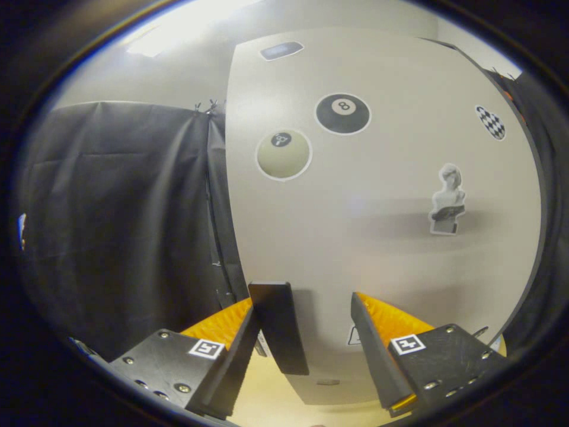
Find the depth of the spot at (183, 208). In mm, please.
Depth: 709 mm.
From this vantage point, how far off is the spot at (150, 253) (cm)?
Roughly 54.2 cm from the viewpoint.
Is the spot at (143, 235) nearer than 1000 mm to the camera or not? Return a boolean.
True
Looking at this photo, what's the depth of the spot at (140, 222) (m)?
Looks like 0.532 m.
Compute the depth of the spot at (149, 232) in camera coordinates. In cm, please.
That's 55.8 cm.
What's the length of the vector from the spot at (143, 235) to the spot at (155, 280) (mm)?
approx 178 mm
